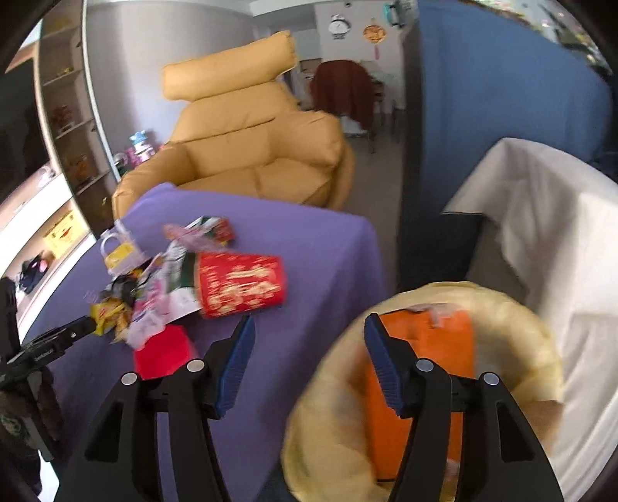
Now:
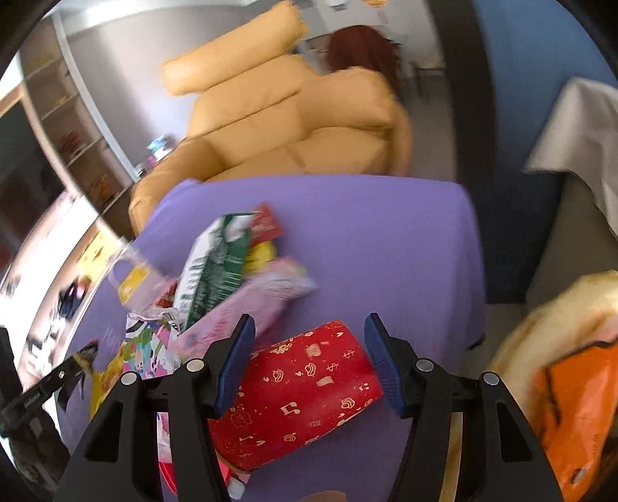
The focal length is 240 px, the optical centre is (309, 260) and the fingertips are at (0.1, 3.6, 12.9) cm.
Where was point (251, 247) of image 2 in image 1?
[215, 244]
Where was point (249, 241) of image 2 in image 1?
[214, 239]
